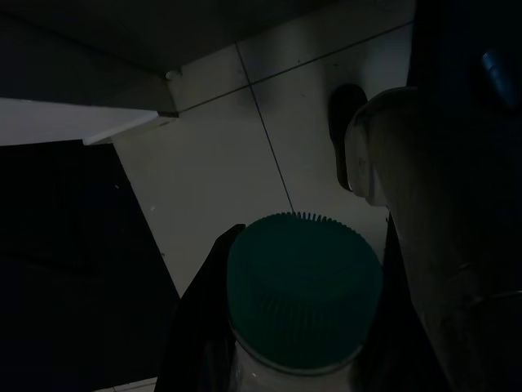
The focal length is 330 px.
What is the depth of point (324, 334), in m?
0.063
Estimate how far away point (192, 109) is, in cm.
62.6
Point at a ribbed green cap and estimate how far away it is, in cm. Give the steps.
Position in the image: (305, 281)
Edges: (227, 288), (379, 294)
Apparent size = √((379 - 227)² + (294 - 288)²) = 152 px
Actual size ≈ 3.1 cm
Depth = focal length × actual size / apparent size = 330 × 3.1 / 152 = 6.7 cm
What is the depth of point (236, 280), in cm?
6.8
